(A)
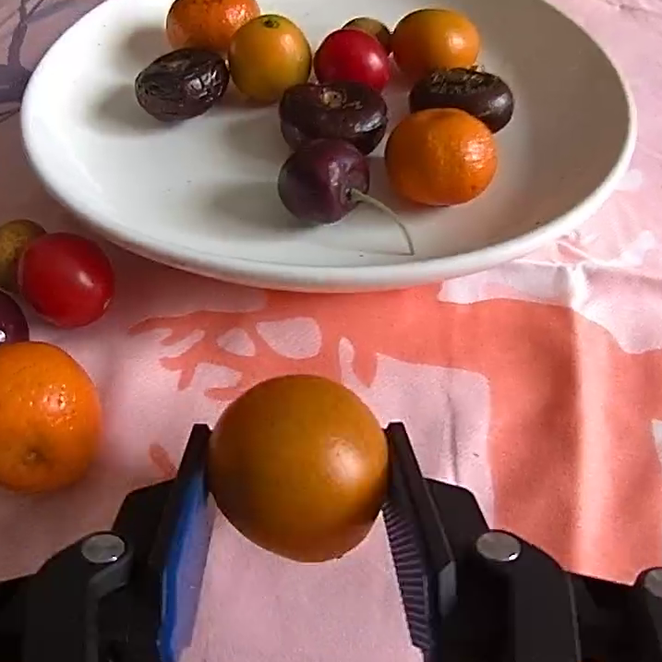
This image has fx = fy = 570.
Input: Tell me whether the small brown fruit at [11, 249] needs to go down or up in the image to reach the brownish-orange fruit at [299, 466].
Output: Down.
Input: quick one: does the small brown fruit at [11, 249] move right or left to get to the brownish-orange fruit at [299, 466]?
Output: Right.
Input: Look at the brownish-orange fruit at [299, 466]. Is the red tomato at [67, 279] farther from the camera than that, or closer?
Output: Farther.
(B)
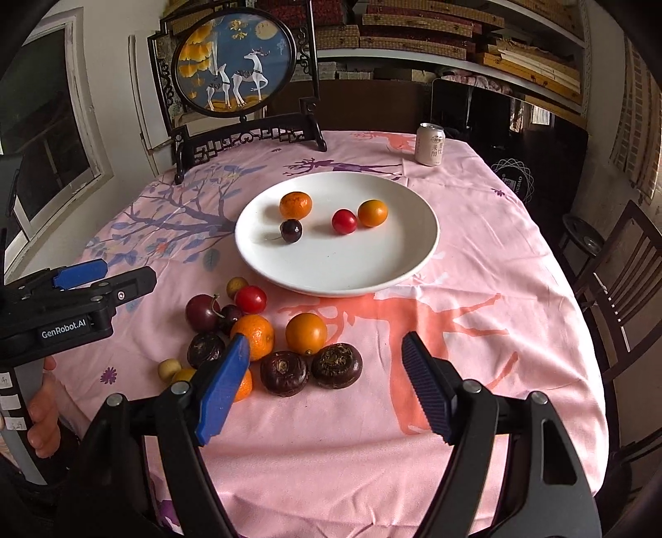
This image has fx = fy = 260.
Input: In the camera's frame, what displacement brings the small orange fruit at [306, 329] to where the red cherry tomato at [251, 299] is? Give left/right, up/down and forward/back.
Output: Left 5.7 centimeters, up 2.0 centimeters, forward 3.5 centimeters.
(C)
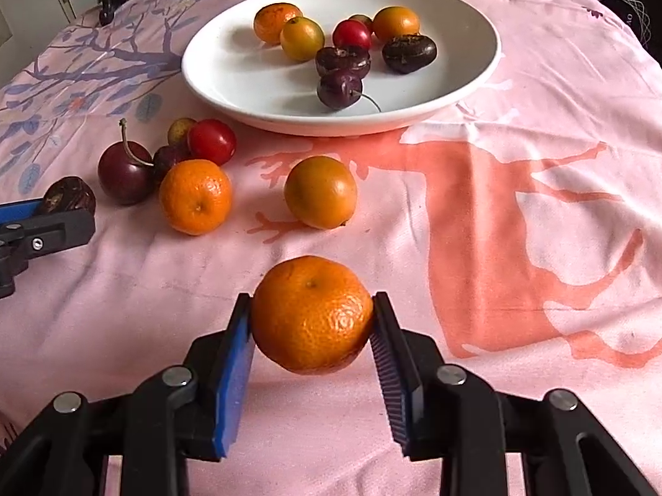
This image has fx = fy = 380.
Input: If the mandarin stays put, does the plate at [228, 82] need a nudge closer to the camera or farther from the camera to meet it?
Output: Closer.
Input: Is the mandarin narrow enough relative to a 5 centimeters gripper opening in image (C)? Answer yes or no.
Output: Yes.
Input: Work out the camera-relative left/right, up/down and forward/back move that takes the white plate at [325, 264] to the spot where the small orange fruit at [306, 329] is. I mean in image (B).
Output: Left 1.5 centimeters, down 5.6 centimeters, back 8.5 centimeters.
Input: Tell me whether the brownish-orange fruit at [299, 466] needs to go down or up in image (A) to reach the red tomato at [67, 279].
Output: Up.
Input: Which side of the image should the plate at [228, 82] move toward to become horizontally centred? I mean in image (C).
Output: Right.
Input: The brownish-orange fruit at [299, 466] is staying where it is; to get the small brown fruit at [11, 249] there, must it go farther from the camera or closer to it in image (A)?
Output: Closer.
